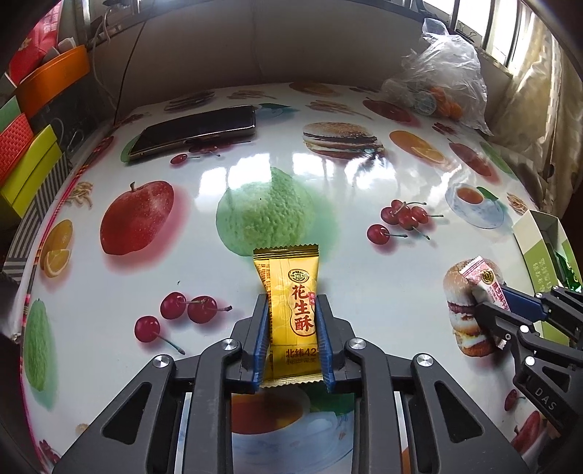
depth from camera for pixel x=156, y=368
6.0cm

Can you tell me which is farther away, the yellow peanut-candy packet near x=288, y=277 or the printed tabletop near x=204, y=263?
the printed tabletop

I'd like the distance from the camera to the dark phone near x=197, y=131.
21.8cm

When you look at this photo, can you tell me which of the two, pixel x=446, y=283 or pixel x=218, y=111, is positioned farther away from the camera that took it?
pixel x=218, y=111

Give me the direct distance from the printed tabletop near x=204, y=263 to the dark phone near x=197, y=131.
16.9cm

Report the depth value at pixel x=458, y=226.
16.6cm

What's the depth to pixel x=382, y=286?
13.5cm

